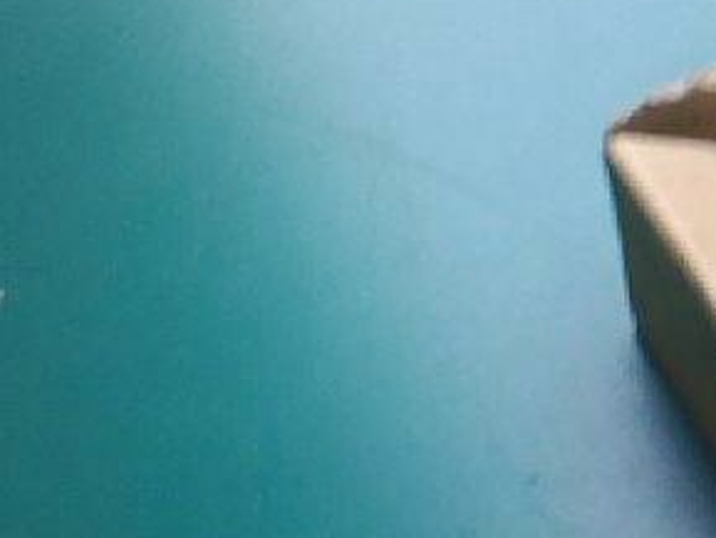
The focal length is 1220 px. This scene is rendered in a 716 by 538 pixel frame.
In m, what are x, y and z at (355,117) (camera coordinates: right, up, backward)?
(-0.001, 0.066, -0.537)

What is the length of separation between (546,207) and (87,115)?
23.2 cm

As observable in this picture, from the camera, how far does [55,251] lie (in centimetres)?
54.1

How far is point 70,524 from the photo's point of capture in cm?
45.6

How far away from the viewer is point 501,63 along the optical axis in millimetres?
530

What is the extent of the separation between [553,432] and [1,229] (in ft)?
0.905

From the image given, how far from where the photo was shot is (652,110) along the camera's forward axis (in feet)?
1.161

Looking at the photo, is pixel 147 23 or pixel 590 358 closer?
pixel 590 358

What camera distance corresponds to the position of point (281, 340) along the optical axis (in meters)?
0.478

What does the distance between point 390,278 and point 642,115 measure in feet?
0.497

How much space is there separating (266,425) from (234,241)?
92mm

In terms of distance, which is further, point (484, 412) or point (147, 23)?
point (147, 23)

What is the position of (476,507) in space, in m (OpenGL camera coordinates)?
(0.040, -0.081, -0.412)

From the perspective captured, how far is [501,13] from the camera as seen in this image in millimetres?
548

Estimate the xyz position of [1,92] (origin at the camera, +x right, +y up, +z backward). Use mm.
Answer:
(-173, 85, -615)

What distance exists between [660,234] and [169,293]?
236 mm

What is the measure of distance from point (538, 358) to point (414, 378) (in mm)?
46

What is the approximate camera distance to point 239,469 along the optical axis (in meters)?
0.448

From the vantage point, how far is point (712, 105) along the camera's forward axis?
358mm

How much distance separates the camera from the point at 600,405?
1.379ft
